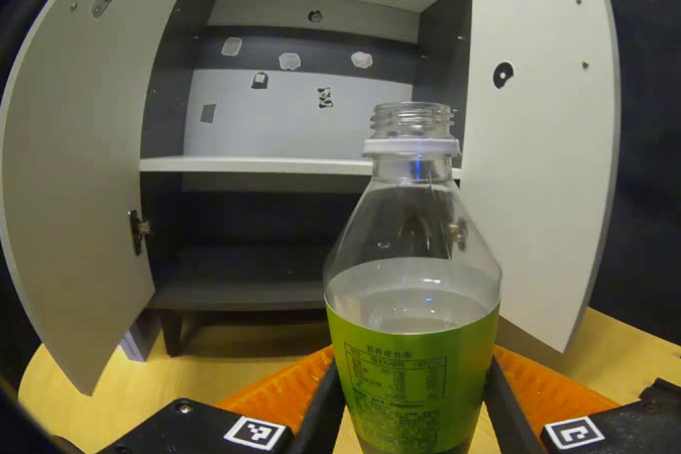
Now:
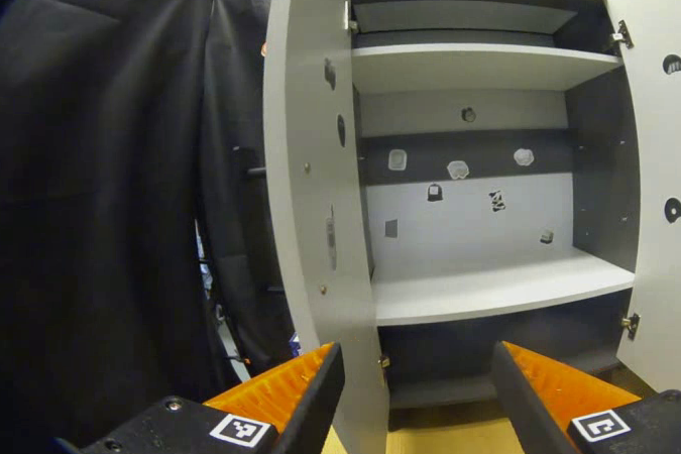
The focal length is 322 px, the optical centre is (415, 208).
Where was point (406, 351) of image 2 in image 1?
[199, 249]
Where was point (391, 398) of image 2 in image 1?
[156, 285]
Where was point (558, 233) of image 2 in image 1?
hidden
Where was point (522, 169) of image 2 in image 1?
[358, 72]
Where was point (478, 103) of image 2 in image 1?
[329, 8]
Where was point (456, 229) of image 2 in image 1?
[275, 121]
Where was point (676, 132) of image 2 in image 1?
[510, 5]
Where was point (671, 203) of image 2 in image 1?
[501, 67]
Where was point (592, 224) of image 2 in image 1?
hidden
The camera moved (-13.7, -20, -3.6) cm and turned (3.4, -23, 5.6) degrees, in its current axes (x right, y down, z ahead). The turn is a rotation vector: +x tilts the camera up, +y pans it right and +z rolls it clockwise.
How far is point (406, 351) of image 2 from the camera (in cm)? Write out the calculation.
Match in image 1: (199, 249)
Lens distortion: too large to triangulate
Estimated depth ≈ 61.4 cm
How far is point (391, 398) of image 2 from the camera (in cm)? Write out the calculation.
Match in image 1: (156, 285)
Lens distortion: too large to triangulate
Estimated depth ≈ 46.2 cm
